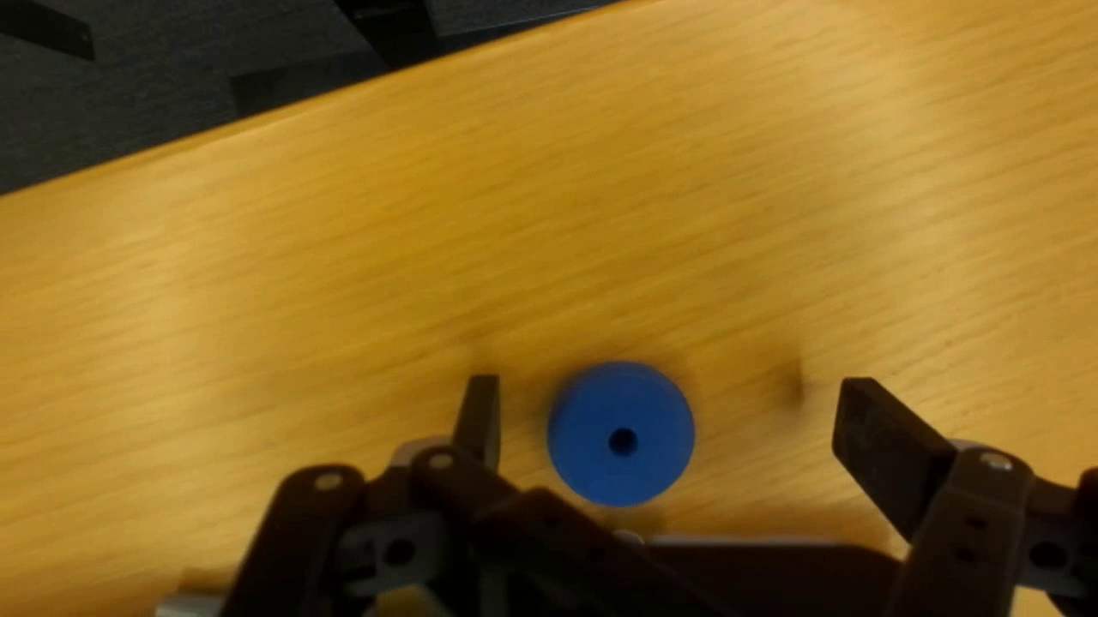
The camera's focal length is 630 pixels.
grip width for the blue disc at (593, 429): 0.04 m
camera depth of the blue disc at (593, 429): 0.16 m
